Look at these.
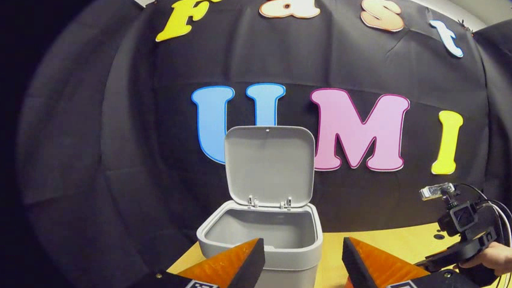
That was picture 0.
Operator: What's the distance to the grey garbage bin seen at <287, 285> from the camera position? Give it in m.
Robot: 0.227 m
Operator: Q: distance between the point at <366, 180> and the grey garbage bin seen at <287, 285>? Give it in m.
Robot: 0.527 m
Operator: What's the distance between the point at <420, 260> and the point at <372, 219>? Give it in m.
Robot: 0.292 m
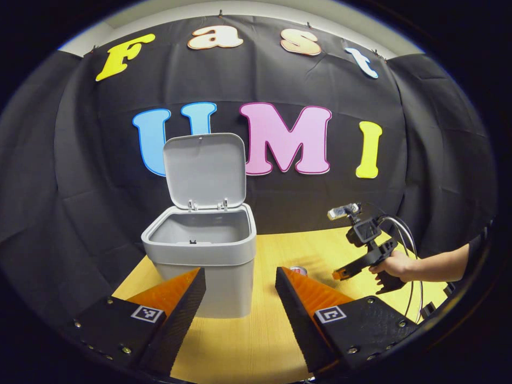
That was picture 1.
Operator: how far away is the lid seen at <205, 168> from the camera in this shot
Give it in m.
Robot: 0.394 m
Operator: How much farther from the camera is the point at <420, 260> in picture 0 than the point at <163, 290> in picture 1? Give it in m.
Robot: 0.256 m
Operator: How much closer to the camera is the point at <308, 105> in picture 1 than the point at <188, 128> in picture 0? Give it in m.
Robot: 0.127 m
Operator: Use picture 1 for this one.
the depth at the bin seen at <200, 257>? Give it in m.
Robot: 0.238 m
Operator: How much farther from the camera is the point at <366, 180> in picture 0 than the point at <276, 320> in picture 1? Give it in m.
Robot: 0.263 m
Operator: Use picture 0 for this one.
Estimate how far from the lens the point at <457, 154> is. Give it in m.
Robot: 0.456 m
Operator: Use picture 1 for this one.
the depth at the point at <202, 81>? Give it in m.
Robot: 0.509 m
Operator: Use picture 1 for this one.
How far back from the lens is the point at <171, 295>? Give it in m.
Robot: 0.085 m
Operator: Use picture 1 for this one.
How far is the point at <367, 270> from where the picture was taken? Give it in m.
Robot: 0.486 m
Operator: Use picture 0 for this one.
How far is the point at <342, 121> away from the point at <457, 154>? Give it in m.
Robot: 0.556 m
